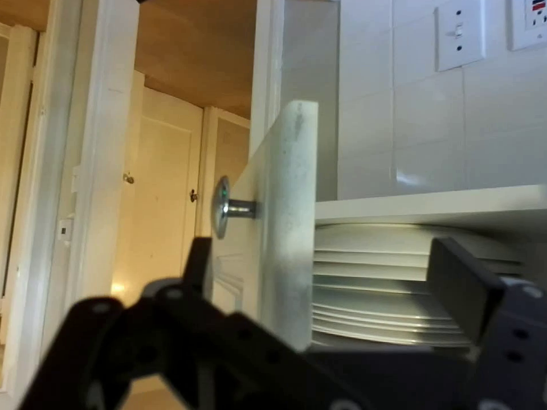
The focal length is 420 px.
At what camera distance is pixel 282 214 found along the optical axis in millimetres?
168

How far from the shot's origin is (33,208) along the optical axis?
1668 millimetres

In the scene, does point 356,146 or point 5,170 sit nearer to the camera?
point 356,146

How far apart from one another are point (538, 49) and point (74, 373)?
686 mm

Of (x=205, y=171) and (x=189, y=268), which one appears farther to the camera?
(x=205, y=171)

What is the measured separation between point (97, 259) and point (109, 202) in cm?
22.1

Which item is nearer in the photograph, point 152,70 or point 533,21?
point 533,21

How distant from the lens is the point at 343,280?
0.387 m

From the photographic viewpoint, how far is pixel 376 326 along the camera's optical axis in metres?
0.358

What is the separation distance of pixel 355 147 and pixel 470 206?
456 mm

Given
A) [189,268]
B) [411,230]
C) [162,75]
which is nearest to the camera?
[189,268]

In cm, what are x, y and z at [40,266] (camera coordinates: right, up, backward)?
(-95.0, -25.3, -164.5)

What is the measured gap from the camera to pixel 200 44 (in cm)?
262.3

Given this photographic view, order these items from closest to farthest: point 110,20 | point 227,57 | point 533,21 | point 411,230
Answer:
point 411,230, point 533,21, point 110,20, point 227,57

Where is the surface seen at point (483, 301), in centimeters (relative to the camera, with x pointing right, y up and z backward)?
(6.3, -2.9, -13.2)

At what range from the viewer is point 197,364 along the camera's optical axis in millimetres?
96

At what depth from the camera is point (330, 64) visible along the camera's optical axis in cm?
83.4

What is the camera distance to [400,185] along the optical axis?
69.5 cm

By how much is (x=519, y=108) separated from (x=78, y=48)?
1.829 metres

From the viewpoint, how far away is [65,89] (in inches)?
71.10

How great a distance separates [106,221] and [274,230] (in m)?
1.509

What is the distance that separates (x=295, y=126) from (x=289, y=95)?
753 mm

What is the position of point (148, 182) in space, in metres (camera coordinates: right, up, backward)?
(-0.970, 0.175, -3.178)
